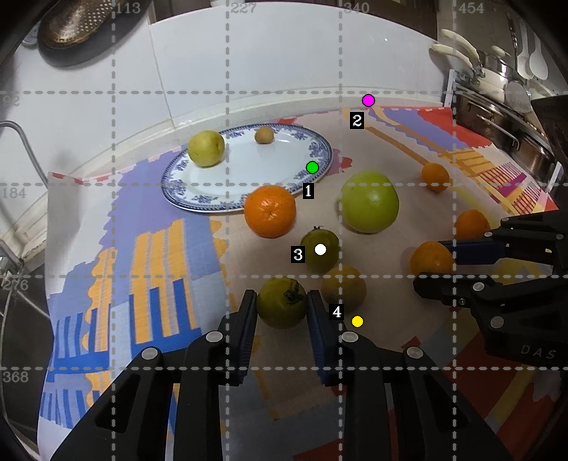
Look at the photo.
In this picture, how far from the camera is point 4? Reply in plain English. The picture puts point 4 at a depth of 12.5 centimetres.
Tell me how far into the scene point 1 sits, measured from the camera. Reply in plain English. Point 1 lies at roughly 22.5 centimetres from the camera.
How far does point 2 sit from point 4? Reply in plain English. The distance of point 4 from point 2 is about 45.2 centimetres.
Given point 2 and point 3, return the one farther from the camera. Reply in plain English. Comparing how far point 2 and point 3 are from the camera, the farther is point 2.
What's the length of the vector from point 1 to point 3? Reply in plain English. The vector from point 1 to point 3 has a length of 12.1 centimetres.
